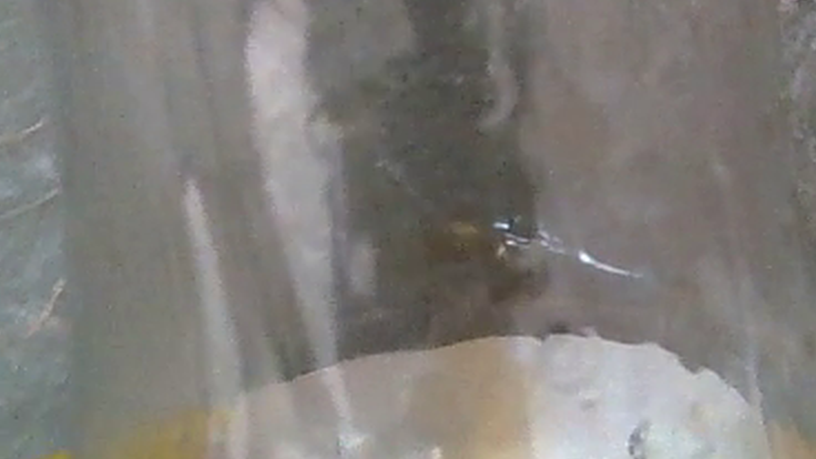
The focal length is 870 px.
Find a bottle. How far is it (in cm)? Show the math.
Location: (298, 12)
Edges: (62, 176), (782, 112)
Apparent size = √((782 − 62)² + (176 − 112)²) = 723 px
True size ≈ 8.9 cm
Depth = focal length × true size / apparent size = 870 × 8.9 / 723 = 10.7 cm
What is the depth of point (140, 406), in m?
0.110
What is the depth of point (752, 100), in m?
0.109
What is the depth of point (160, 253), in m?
0.108
